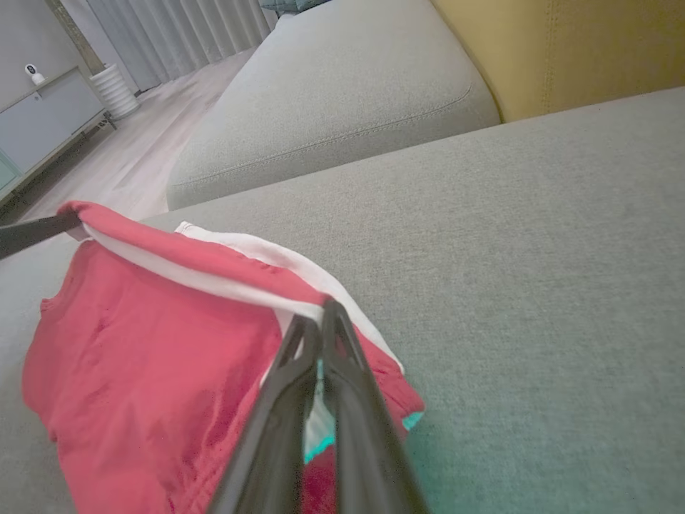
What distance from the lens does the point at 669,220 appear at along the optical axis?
0.653 feet

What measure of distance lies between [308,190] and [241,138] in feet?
1.010

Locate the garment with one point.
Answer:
[159,357]

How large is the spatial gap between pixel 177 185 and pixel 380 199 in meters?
0.447

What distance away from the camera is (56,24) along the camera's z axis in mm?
2652

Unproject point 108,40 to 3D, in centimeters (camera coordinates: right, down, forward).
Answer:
(-227.0, -211.5, 334.5)

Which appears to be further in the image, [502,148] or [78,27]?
[78,27]

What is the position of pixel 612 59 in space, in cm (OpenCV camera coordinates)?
(28.0, -20.4, 38.7)

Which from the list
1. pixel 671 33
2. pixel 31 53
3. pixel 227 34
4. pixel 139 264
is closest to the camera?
pixel 139 264

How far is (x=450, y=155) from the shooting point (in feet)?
1.036

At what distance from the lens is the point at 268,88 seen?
27.05 inches

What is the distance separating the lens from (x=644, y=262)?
184mm

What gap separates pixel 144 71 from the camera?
11.654ft

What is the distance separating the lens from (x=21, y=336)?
0.311m

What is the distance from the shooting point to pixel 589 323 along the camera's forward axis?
168 mm

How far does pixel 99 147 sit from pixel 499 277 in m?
3.122

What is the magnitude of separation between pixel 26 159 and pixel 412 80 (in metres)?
2.528

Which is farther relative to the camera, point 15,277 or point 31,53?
point 31,53

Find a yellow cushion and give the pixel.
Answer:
(608, 43)
